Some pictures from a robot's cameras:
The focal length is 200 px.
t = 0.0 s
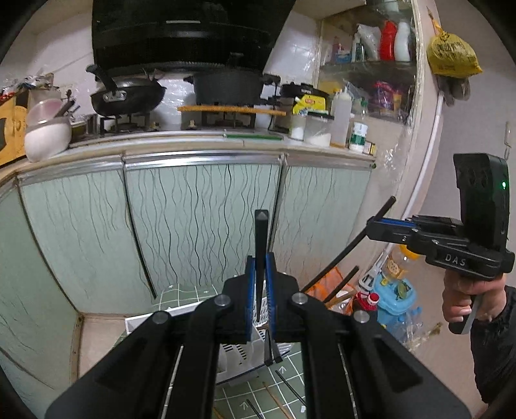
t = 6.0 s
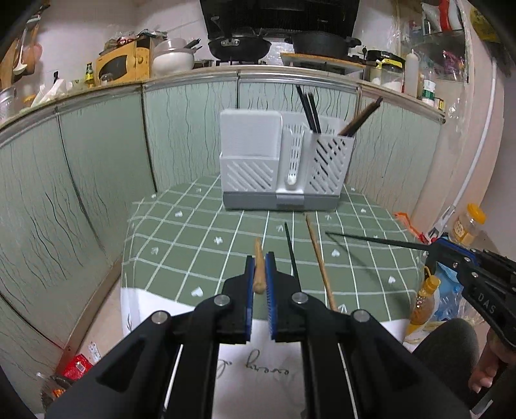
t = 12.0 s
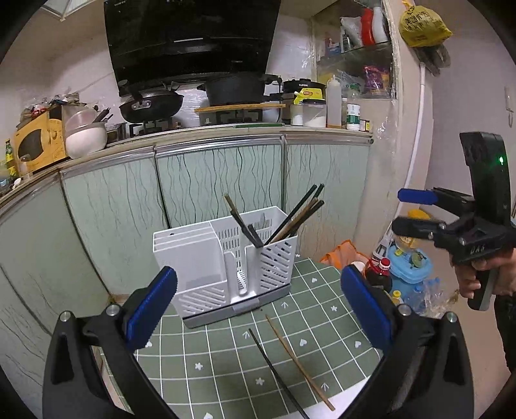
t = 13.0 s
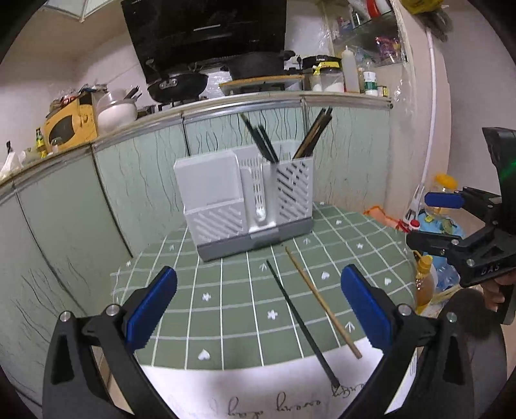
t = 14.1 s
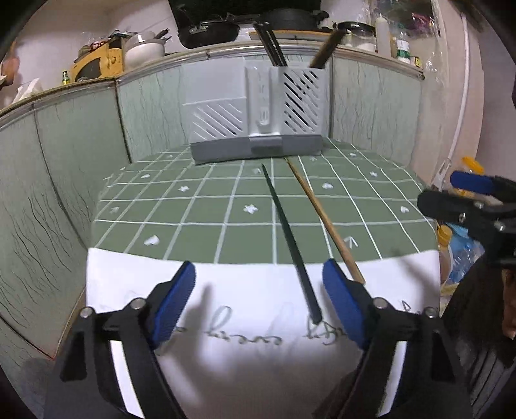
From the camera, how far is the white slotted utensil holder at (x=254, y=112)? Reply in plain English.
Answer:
Depth: 29.8 cm.
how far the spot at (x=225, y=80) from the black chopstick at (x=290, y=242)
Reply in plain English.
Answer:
It comes to 27.1 cm.
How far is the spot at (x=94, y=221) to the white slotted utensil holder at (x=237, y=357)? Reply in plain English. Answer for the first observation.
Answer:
About 54.2 cm, straight-line.
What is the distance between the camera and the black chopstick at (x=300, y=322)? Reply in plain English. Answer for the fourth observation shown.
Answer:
23.3 cm from the camera.
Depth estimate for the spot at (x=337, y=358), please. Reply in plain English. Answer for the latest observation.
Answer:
It's about 8.6 cm away.
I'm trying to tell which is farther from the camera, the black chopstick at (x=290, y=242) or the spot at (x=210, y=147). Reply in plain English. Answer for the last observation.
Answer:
The spot at (x=210, y=147), by depth.
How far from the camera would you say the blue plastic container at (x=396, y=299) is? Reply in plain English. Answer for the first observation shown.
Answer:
The camera is 68.3 cm from the blue plastic container at (x=396, y=299).
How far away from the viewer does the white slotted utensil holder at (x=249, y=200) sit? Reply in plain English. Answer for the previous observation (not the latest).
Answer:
34.2 cm from the camera.
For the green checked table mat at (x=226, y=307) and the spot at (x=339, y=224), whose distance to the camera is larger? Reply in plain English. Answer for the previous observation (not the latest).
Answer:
The spot at (x=339, y=224).
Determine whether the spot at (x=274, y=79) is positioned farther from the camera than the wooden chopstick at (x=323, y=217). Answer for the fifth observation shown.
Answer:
yes
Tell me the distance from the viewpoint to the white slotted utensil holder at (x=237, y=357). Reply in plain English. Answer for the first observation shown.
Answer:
It's roughly 20.2 cm from the lens.
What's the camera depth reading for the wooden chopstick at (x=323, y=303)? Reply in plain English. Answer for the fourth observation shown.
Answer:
Approximately 25.0 cm.
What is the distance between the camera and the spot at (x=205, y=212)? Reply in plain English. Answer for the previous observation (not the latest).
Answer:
It's 32.2 cm away.
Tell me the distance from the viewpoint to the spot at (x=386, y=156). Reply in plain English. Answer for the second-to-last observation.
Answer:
76.5 cm from the camera.
